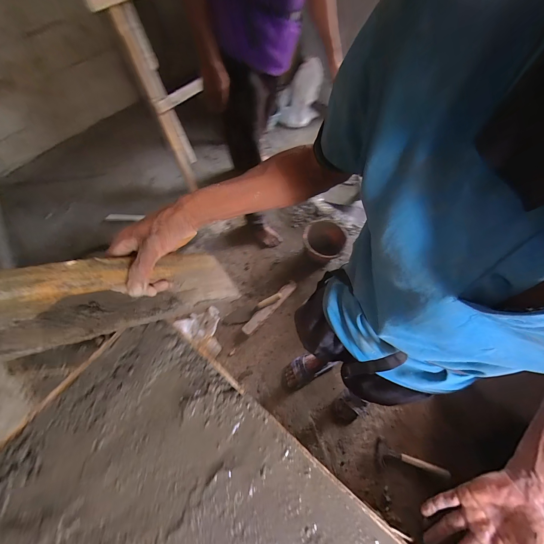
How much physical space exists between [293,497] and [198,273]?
0.376 metres

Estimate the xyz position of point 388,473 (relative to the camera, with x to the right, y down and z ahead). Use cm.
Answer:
(49.3, 85.1, 113.7)

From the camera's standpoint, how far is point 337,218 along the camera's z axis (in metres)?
1.794

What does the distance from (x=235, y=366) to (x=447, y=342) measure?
45.08 inches

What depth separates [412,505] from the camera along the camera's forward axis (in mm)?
1066

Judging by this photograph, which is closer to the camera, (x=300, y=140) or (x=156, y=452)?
(x=156, y=452)

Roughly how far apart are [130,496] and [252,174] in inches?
20.50

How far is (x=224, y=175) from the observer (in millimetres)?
2113

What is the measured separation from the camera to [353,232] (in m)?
1.692

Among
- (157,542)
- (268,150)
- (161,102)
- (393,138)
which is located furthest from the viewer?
(268,150)

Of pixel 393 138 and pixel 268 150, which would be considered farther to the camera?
pixel 268 150

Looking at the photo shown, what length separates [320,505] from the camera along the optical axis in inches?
16.05

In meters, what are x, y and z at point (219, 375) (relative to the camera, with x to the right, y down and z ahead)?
(-0.096, 0.188, 0.490)

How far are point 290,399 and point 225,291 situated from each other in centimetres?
94.2

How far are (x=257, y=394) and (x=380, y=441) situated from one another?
1.912 ft

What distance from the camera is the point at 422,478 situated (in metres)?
1.116

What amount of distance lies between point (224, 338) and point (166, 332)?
901 mm

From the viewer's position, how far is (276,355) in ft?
4.441

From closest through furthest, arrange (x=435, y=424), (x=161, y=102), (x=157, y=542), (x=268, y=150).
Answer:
(x=157, y=542), (x=435, y=424), (x=161, y=102), (x=268, y=150)

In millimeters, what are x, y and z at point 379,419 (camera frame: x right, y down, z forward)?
(492, 672, 1230)

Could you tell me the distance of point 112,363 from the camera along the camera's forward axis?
1.645 feet

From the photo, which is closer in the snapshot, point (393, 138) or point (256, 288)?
point (393, 138)

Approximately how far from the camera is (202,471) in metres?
0.423
